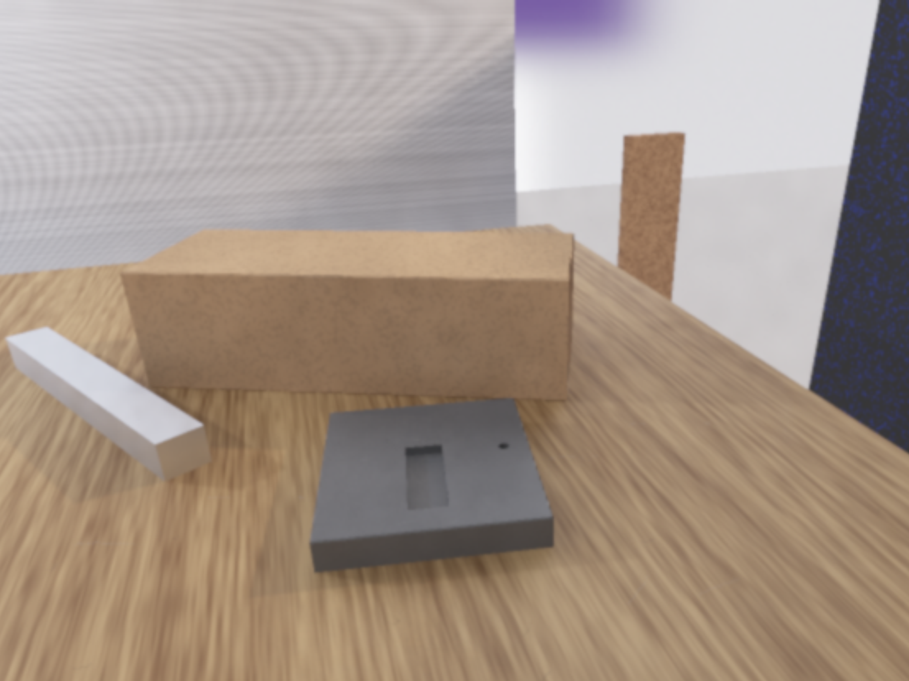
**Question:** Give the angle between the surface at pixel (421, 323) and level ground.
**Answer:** 90°.

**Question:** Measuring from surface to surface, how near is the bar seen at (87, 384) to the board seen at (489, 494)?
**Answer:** 48 millimeters.

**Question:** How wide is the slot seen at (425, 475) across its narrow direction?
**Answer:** 14 millimeters.

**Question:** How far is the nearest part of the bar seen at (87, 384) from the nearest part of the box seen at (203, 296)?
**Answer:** 15 millimeters.

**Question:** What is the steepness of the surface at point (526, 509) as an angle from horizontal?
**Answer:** 0°.

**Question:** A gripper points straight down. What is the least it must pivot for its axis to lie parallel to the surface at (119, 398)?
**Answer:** 90°.

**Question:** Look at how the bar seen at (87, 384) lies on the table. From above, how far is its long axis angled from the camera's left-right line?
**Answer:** 46°.

